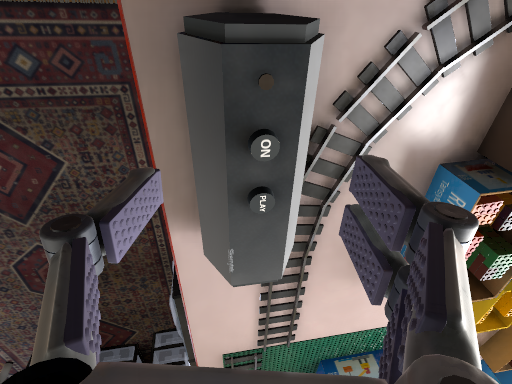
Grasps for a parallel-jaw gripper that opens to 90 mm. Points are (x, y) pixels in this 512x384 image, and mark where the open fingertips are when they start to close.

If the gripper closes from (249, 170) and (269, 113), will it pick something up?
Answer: Yes

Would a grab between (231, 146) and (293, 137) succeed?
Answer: Yes

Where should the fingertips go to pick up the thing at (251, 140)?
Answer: [[232, 157], [294, 129]]

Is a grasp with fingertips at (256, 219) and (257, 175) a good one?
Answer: Yes

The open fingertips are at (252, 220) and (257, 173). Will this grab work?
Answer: Yes

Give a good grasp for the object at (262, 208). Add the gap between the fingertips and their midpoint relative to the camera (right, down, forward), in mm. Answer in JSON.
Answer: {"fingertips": [[231, 218], [292, 177]], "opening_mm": 50, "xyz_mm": [4, 4, 187]}

